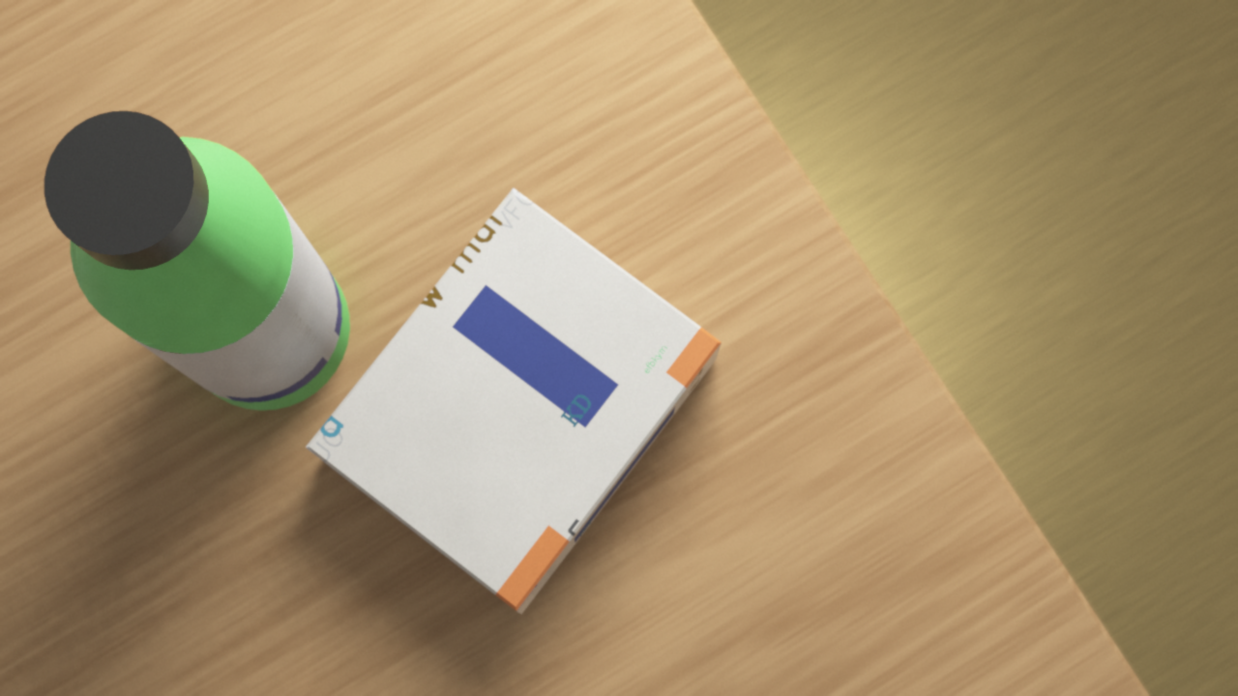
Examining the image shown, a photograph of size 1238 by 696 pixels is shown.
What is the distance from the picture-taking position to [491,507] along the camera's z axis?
44.9 centimetres

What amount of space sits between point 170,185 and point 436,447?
0.13m

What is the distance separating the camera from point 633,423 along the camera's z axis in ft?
1.49

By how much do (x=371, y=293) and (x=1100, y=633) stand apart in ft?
0.74

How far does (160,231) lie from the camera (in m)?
0.34

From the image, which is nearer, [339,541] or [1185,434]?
[339,541]

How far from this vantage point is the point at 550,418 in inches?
17.86

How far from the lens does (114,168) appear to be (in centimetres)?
34.1

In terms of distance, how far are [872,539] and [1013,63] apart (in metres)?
0.93

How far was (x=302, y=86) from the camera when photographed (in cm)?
49.9

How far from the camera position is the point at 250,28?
19.78 inches

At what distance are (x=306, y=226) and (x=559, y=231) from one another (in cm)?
7.9

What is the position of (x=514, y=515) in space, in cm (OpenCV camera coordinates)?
(-2.8, 4.4, 44.9)

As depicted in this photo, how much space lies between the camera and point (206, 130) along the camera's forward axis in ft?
1.63

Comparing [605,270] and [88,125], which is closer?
[88,125]

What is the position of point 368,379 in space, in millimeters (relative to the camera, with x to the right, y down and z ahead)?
(-67, 8, 456)

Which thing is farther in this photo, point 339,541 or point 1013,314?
point 1013,314

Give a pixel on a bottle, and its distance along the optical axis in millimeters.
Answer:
[196, 260], 360 millimeters
